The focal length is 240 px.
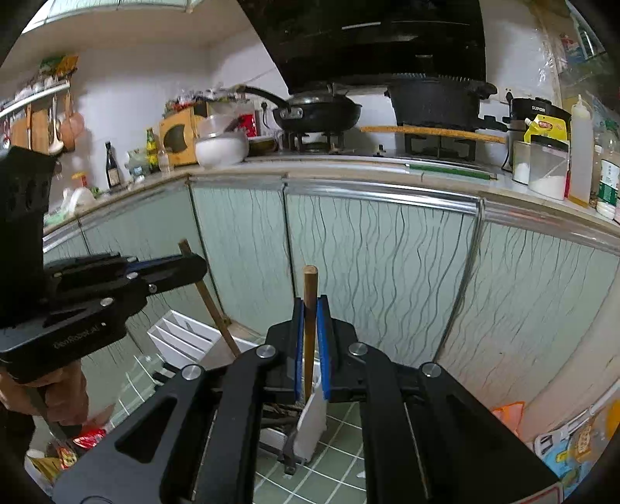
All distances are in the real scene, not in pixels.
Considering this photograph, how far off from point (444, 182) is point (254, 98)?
1181mm

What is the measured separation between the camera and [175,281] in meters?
0.124

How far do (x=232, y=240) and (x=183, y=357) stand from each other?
581mm

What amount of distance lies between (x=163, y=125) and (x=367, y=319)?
4.462ft

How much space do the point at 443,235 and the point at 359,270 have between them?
21.9 cm

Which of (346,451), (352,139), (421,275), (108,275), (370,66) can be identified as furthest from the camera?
(352,139)

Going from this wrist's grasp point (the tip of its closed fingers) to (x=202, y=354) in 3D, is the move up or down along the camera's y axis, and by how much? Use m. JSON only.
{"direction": "down", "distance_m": 0.087}

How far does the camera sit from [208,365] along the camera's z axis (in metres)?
0.239

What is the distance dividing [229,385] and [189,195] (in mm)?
898

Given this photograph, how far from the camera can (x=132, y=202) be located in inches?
24.36

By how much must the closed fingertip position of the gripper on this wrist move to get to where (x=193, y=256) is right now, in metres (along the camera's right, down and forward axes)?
(-0.073, -0.031, 0.008)

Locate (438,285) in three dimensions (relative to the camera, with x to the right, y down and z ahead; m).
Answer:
(0.283, 0.081, 0.454)

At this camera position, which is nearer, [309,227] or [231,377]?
[231,377]

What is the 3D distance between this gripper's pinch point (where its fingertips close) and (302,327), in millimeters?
31

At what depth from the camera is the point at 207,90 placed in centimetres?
86.1

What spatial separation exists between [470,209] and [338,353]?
0.414m

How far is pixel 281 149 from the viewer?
99.0cm

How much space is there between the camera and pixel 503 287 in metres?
0.355

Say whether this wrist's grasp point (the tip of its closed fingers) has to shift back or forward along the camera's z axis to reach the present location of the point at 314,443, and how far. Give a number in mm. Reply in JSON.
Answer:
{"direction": "forward", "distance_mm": 117}

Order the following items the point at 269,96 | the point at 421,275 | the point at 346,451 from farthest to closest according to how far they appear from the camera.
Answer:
the point at 269,96
the point at 421,275
the point at 346,451

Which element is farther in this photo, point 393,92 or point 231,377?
point 393,92

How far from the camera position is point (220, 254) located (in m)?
0.860

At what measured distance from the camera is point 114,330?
7.6 cm

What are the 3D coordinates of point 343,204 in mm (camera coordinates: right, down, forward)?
(78, -93, 510)

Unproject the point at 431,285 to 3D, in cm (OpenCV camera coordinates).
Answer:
(27.0, 8.3, 46.5)

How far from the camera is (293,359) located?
78mm

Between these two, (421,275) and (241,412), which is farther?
(421,275)
